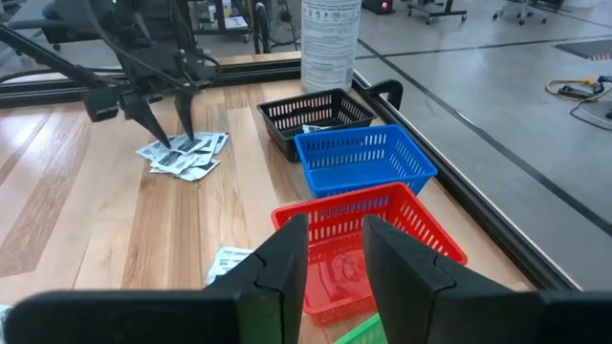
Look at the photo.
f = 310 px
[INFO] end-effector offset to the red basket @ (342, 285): 2.5 cm to the right, 15.7 cm down, 15.2 cm forward
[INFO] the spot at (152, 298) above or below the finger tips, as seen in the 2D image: below
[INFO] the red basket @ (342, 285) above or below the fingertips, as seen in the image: below
